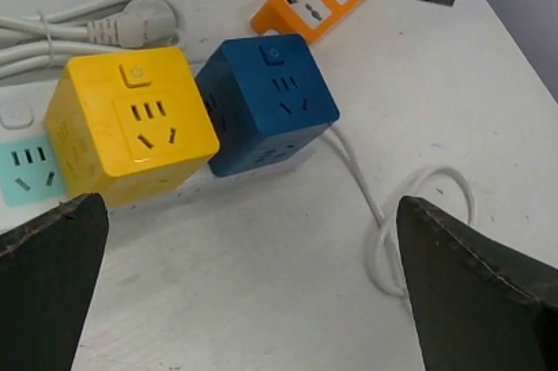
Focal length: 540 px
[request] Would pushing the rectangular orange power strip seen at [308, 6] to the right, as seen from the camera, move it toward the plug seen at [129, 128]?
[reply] no
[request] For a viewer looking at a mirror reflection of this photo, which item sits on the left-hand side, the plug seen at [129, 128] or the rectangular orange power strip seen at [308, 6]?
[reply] the rectangular orange power strip
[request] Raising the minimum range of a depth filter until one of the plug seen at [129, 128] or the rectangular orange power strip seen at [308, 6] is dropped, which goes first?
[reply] the plug
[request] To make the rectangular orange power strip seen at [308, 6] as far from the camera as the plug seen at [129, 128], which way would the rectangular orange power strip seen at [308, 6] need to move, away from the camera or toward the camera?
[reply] toward the camera
